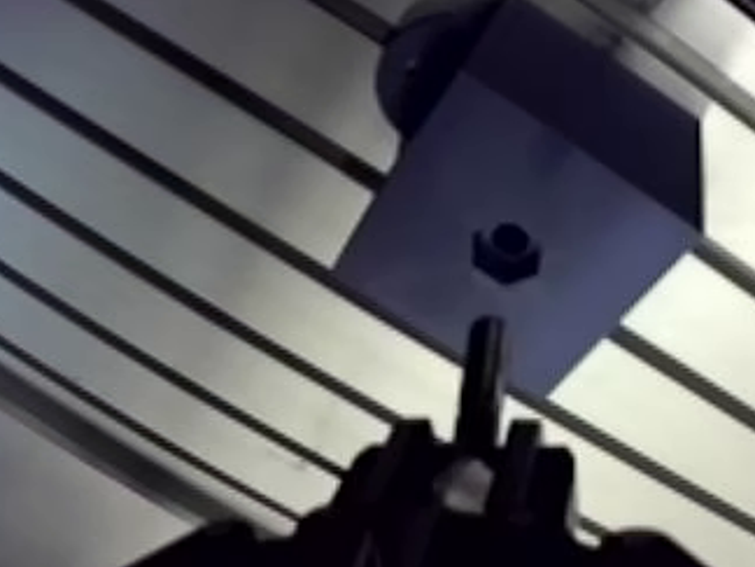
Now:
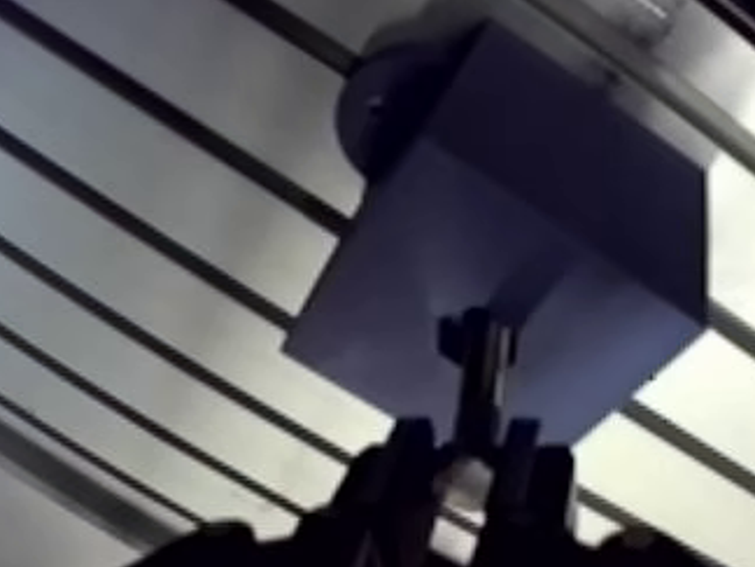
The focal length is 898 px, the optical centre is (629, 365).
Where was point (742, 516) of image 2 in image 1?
[743, 454]
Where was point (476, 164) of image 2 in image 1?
[503, 94]
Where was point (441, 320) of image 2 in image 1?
[473, 239]
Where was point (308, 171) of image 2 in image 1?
[348, 132]
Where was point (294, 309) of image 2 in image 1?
[331, 260]
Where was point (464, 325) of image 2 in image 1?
[492, 238]
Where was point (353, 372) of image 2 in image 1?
[392, 291]
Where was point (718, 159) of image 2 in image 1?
[710, 109]
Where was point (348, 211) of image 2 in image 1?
[384, 167]
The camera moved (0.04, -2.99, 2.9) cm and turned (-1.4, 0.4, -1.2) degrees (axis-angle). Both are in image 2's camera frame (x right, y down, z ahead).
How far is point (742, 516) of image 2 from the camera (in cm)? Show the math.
Match in image 1: (743, 454)
Lens distortion: small
Without the rotation = (743, 454) rotated by (1.4, -0.4, 1.2) degrees = (735, 434)
Disparity in y = 434 - 516 = -82 px
Pixels from centre = 434 - 365 = 69 px
Depth = (focal length * move down - pixels from centre * move ahead) / disparity = (898 * (-2.99) - 69 * 2.9) / (-82) = (-2685.02 - 200.1) / (-82) = -2885.12 / (-82) = 35.2 cm
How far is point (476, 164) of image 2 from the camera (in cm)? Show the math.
Match in image 1: (503, 94)
Lens distortion: too large to triangulate
Depth ≈ 17.5 cm
